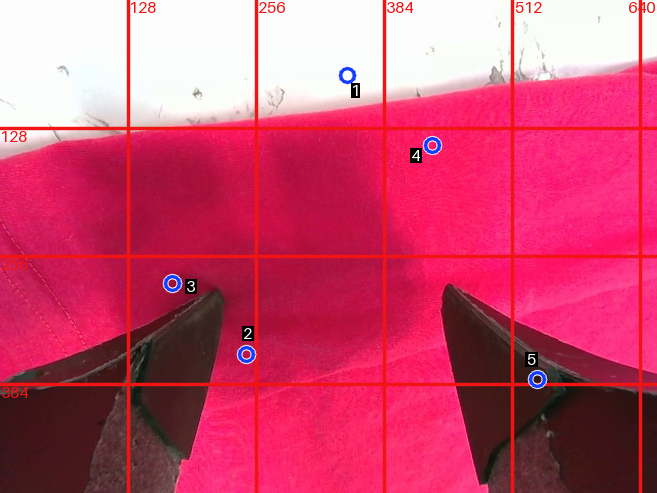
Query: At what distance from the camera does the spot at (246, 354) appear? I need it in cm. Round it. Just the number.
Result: 15
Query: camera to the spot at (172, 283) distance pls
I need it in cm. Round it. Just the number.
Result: 14
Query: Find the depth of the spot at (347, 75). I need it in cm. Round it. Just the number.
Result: 14
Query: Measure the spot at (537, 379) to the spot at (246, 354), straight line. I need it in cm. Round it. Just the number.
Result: 10
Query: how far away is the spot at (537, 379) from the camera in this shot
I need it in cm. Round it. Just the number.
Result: 8
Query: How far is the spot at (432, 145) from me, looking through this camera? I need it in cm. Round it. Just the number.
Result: 14
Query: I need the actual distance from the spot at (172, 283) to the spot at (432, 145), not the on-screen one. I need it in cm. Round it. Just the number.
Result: 10
